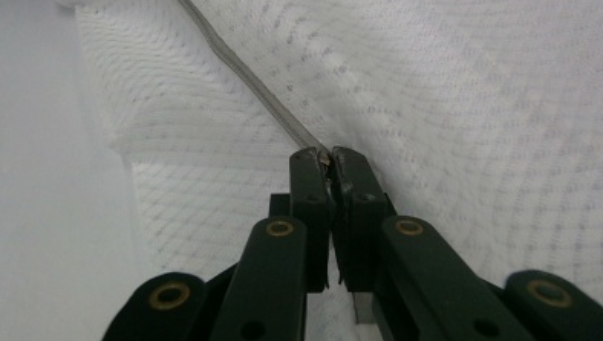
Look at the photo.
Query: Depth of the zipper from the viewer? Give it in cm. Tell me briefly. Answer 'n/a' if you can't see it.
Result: Maybe 13.5 centimetres.
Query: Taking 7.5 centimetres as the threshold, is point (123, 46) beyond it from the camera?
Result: yes
